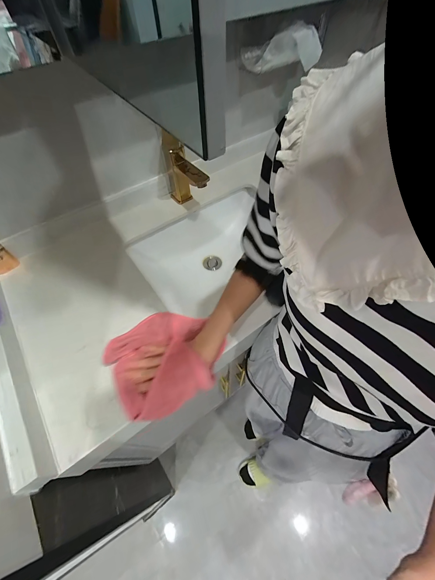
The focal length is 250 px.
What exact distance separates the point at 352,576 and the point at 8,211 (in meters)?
1.577

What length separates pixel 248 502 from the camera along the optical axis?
99.3 cm

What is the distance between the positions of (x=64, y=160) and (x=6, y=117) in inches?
5.39

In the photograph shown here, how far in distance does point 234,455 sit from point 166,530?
14.10 inches

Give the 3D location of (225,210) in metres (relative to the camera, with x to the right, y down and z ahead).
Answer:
(0.026, -0.251, 0.782)

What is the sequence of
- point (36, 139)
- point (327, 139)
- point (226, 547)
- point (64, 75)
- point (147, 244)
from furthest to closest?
point (226, 547) > point (147, 244) > point (36, 139) > point (64, 75) > point (327, 139)

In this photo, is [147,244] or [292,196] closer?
[292,196]

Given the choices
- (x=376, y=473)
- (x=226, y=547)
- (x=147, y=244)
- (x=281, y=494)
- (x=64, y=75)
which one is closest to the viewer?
(x=64, y=75)

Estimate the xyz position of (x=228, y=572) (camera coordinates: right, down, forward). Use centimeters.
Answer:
(3.8, 100.9, 88.4)

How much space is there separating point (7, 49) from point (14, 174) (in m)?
1.278

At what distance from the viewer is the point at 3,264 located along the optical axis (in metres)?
0.571

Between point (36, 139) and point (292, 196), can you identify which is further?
point (36, 139)

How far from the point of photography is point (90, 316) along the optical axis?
0.516 meters

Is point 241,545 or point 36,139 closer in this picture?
point 36,139

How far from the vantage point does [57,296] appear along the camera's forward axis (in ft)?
1.789

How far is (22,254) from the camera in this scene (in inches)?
24.03

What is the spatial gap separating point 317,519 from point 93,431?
42.18 inches

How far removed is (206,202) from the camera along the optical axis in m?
0.724

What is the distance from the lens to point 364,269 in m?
0.182

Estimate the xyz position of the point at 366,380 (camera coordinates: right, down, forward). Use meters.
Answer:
(0.150, 0.092, 0.250)

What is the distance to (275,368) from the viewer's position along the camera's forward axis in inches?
17.31

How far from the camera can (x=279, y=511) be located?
98.6 centimetres

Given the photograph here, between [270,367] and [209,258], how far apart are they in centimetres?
43.9
